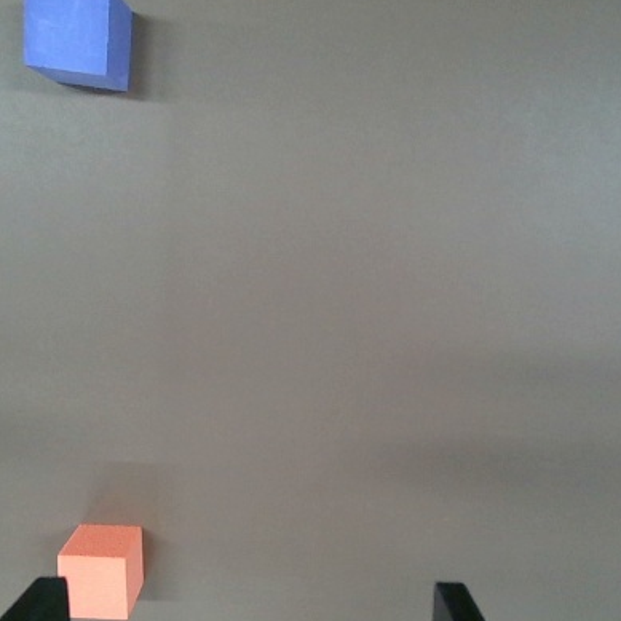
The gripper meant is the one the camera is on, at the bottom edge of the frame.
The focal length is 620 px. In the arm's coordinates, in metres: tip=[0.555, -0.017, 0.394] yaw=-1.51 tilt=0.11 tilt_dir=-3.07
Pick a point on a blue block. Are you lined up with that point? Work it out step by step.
Blue block: pixel (75, 21)
Spot straight below the gripper: (280, 336)
Error right in the picture ≈ -0.140 m
Error up in the picture ≈ 0.241 m
Picture right, in the arm's axes = (cos(yaw), sin(yaw)) = (cos(-1.51), sin(-1.51)) = (0.061, -0.998)
Picture up, in the arm's axes = (-sin(yaw), cos(yaw)) = (0.998, 0.061)
Move = error right · picture right + error up · picture up = -0.140 · (0.061, -0.998) + 0.241 · (0.998, 0.061) = (0.232, 0.154) m
Goal = tip + move = (0.555, -0.017) + (0.232, 0.154) = (0.787, 0.137) m
Distance to move = √(0.232² + 0.154²) = 0.278 m
Lined up (within 0.02 m)? 0.278 ≥ 0.02, so no
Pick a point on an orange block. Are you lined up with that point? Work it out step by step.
Orange block: pixel (99, 564)
Spot straight below the gripper: (280, 336)
Error right in the picture ≈ -0.163 m
Error up in the picture ≈ -0.192 m
Picture right, in the arm's axes = (cos(yaw), sin(yaw)) = (cos(-1.51), sin(-1.51)) = (0.061, -0.998)
Picture up, in the arm's axes = (-sin(yaw), cos(yaw)) = (0.998, 0.061)
Move = error right · picture right + error up · picture up = -0.163 · (0.061, -0.998) + (-0.192) · (0.998, 0.061) = (-0.202, 0.151) m
Goal = tip + move = (0.555, -0.017) + (-0.202, 0.151) = (0.353, 0.134) m
Distance to move = √((-0.202)² + 0.151²) = 0.252 m
Lined up (within 0.02 m)? 0.252 ≥ 0.02, so no
